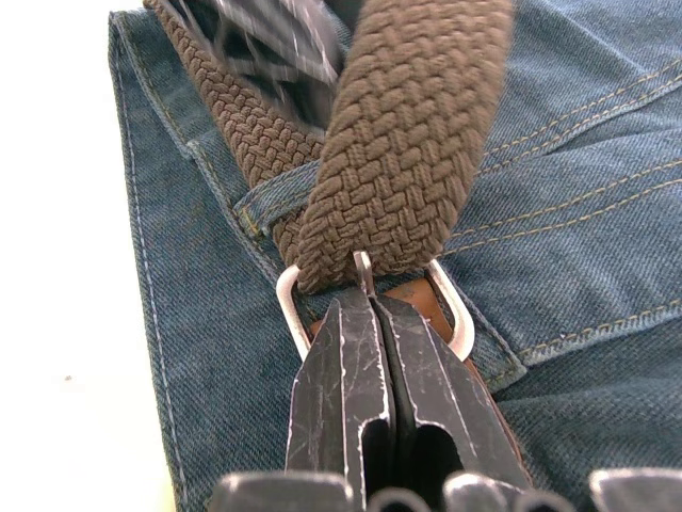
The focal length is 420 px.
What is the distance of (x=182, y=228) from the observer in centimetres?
13.5

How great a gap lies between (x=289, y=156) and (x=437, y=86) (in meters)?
0.060

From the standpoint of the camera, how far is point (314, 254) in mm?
98

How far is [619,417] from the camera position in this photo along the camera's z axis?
9.3 cm

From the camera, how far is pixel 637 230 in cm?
11.7

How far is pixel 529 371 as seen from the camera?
0.100m

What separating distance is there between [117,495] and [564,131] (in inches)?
6.73

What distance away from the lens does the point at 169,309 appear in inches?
4.72

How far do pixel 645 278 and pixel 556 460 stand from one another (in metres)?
0.054

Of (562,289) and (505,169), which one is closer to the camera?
(562,289)

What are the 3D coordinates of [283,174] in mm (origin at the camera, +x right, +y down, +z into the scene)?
(-17, -24, 126)

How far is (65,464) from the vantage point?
0.106 metres

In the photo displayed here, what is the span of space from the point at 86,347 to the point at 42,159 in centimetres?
8.3

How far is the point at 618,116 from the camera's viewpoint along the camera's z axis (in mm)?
146

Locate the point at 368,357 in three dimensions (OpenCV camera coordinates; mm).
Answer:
(4, 17, 67)

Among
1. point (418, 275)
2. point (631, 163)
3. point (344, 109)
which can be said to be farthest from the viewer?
point (631, 163)

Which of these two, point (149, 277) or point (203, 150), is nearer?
point (149, 277)

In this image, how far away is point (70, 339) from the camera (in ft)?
0.399

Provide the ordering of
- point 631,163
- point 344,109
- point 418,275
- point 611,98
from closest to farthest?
point 344,109 → point 418,275 → point 631,163 → point 611,98

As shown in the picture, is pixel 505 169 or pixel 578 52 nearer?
pixel 505 169

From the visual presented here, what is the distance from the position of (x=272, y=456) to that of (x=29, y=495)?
2.45 inches

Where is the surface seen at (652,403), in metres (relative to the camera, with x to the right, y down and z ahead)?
(0.070, 0.034, 0.093)
